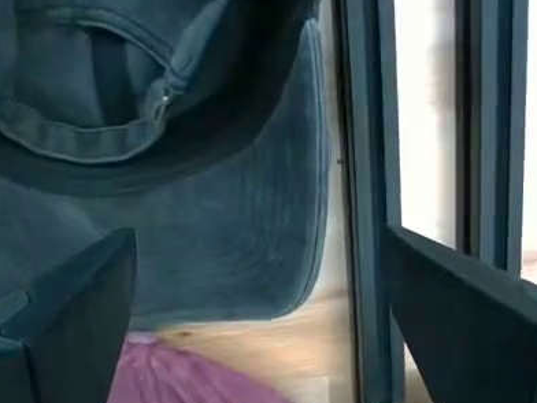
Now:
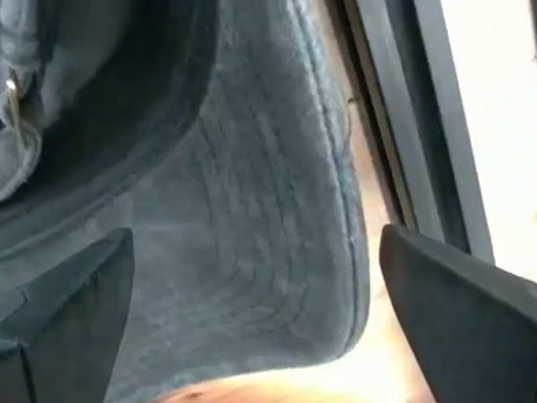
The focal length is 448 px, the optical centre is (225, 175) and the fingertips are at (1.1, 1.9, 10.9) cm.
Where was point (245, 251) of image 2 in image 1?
[255, 229]
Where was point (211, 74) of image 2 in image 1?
[267, 121]
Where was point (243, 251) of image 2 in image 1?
[253, 229]
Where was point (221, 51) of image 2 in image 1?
[278, 108]
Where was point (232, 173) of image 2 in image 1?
[262, 178]
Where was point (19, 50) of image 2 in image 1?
[177, 83]
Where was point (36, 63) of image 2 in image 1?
[182, 92]
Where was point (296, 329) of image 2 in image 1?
[272, 286]
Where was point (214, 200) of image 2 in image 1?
[247, 192]
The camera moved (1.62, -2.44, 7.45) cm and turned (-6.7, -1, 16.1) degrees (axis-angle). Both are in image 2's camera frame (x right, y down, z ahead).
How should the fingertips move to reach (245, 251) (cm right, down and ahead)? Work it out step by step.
Same point in image 1: (255, 229)
Lens distortion: small
With the camera's turn undone = (255, 229) rotated by (6.7, 1, -16.1) degrees = (269, 166)
Disparity in y = 166 - 251 = -85 px
Pixels from centre = 166 - 175 = -9 px
Depth = (focal length · move down - pixels from centre · move ahead) / disparity = (448 · (-2.44) - (-9) · 7.45) / (-85) = (-1093.12 - (-67.05)) / (-85) = -1026.07 / (-85) = 12.1 cm
Right of the camera = (x - centre x) · depth / focal length = (245 - 225) · 12.1 / 448 = 0.5 cm
Down from the camera = (y - centre y) · depth / focal length = (251 - 175) · 12.1 / 448 = 2.1 cm
Offset = (right, down, depth) - fingertips = (0.5, 2.1, 12.1) - (1.1, 1.9, 10.9) = (-0.6, 0.2, 1.2) cm
If I closed now, would that point be between the fingertips? maybe
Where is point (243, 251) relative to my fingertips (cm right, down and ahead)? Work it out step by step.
Same point in image 1: (253, 229)
Lens distortion: small
With the camera's turn undone = (253, 229) rotated by (6.7, 1, -16.1) degrees = (267, 166)
Disparity in y = 166 - 251 = -85 px
Pixels from centre = 166 - 175 = -9 px
Depth = (focal length · move down - pixels from centre · move ahead) / disparity = (448 · (-2.44) - (-9) · 7.45) / (-85) = (-1093.12 - (-67.05)) / (-85) = -1026.07 / (-85) = 12.1 cm
Right of the camera = (x - centre x) · depth / focal length = (243 - 225) · 12.1 / 448 = 0.5 cm
Down from the camera = (y - centre y) · depth / focal length = (251 - 175) · 12.1 / 448 = 2.1 cm
Offset = (right, down, depth) - fingertips = (0.5, 2.1, 12.1) - (1.1, 1.9, 10.9) = (-0.6, 0.2, 1.2) cm
If I closed now, would that point be between the fingertips? maybe
